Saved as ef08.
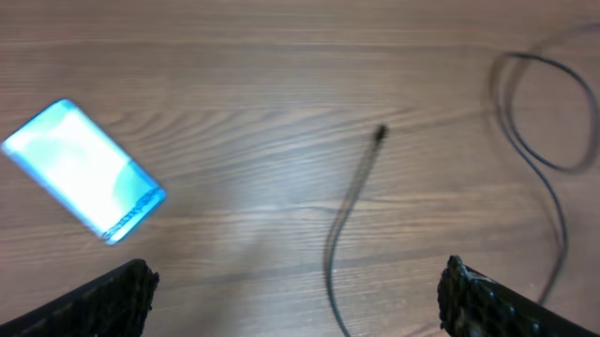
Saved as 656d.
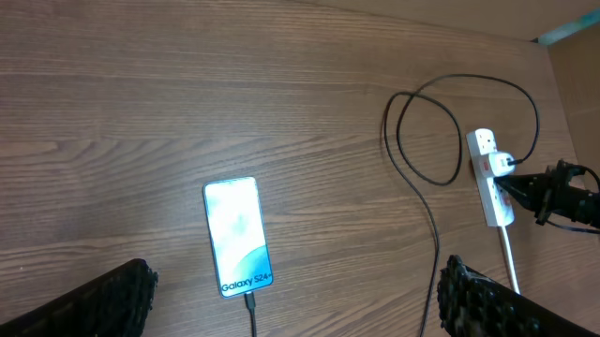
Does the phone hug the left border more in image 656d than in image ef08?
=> no
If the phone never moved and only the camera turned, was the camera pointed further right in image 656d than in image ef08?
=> no
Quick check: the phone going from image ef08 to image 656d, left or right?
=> right
